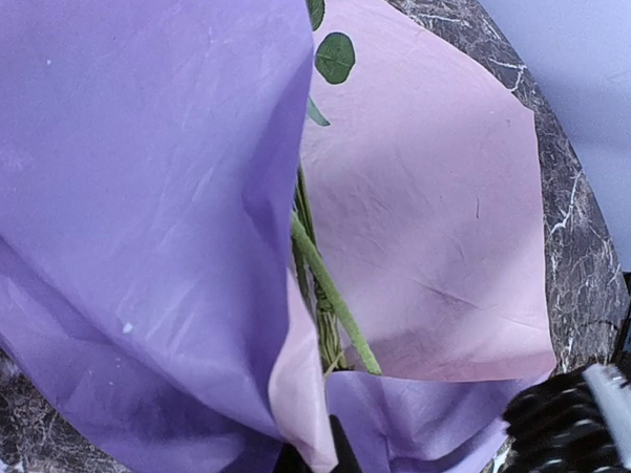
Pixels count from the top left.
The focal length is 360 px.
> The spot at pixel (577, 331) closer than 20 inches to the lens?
yes
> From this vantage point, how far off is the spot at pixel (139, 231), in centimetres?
It's roughly 14.5 centimetres from the lens.
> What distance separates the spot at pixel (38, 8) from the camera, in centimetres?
It's about 14.7 centimetres away.
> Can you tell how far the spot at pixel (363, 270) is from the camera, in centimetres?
Roughly 21.6 centimetres from the viewpoint.
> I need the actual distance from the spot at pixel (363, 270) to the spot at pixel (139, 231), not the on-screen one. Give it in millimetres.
The distance is about 130 millimetres.
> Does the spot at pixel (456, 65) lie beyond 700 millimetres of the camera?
no
